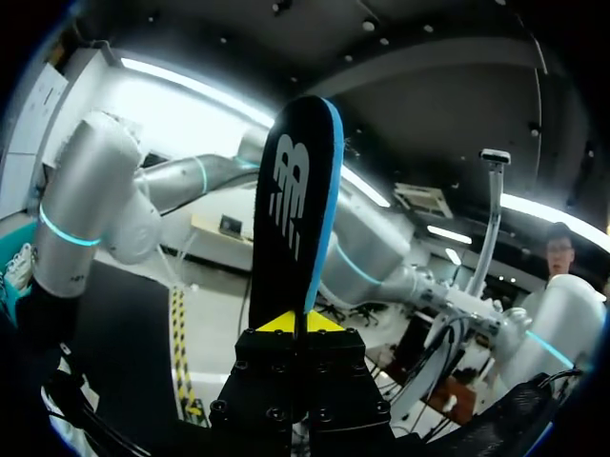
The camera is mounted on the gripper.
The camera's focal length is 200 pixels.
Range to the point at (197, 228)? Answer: The point at (197, 228) sits about 2.25 m away.
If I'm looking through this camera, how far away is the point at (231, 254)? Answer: About 3.17 m.
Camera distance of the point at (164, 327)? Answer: Roughly 0.50 m.
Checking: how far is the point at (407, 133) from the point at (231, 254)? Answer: Estimated: 3.52 m.
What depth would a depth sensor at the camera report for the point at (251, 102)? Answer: The point at (251, 102) sits about 2.36 m away.
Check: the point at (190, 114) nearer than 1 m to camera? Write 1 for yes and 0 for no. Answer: 0
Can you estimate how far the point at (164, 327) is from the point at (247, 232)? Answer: Roughly 2.65 m.
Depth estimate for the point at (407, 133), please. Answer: Its depth is about 2.66 m.
